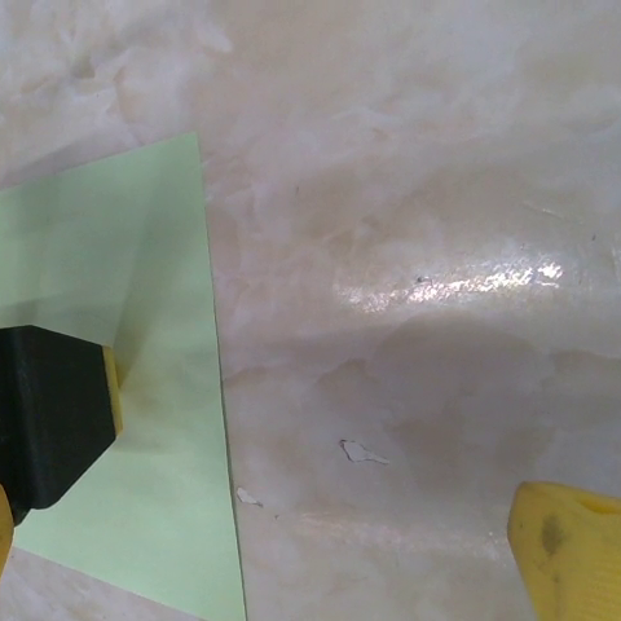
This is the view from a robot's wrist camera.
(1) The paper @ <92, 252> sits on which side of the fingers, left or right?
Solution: left
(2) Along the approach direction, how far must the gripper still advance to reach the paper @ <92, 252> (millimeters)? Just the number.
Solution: 145
